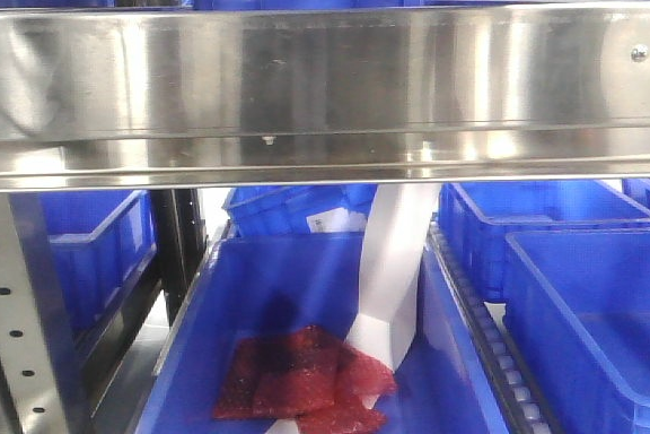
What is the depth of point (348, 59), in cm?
30.6
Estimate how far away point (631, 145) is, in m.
0.353
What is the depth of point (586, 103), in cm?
31.6
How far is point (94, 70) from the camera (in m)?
0.304
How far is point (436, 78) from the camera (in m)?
0.308
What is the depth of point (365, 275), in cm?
92.8
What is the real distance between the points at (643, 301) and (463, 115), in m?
0.857
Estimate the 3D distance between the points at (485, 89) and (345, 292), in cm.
69.0
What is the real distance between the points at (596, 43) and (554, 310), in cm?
56.2
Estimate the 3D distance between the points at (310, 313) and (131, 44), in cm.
73.4
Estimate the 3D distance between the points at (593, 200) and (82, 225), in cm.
121.0
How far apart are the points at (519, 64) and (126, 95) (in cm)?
21.9
